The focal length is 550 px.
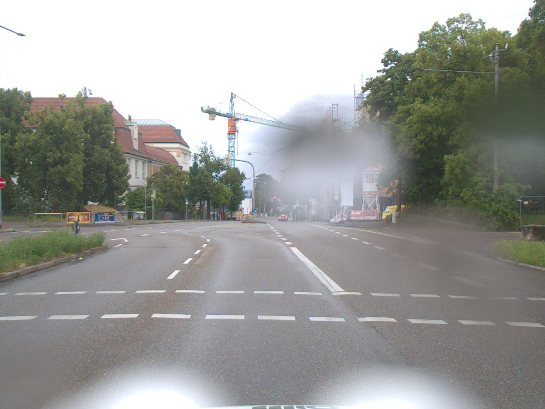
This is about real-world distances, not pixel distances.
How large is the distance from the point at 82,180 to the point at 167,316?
162ft

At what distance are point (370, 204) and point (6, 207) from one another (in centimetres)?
4322

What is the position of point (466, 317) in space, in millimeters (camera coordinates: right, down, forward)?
(2748, 1522, 7847)

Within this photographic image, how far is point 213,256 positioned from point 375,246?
24.3 feet

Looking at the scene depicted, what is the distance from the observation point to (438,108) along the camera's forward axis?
37888mm

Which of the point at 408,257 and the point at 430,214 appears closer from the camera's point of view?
the point at 408,257

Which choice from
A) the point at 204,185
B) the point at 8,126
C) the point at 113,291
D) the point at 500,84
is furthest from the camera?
the point at 204,185

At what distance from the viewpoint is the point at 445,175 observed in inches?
1502

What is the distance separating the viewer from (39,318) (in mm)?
7395

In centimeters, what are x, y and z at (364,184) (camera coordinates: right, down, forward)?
(1197, -250, 7149)

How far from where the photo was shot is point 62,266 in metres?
14.4

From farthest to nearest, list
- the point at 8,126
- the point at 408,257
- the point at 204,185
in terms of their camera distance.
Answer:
the point at 204,185 → the point at 8,126 → the point at 408,257

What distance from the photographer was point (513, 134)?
122 feet

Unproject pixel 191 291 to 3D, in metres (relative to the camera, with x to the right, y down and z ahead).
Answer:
(-1.43, 1.45, 9.66)

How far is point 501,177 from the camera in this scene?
35.4 metres

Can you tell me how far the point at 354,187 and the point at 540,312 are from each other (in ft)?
226

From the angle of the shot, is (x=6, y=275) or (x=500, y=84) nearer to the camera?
(x=6, y=275)

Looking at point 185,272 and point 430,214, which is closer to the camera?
point 185,272

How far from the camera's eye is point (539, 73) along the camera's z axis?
20446mm

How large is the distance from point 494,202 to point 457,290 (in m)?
25.1

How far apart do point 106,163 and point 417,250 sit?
1733 inches

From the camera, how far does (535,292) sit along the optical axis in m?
10.6

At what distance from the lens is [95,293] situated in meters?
9.54
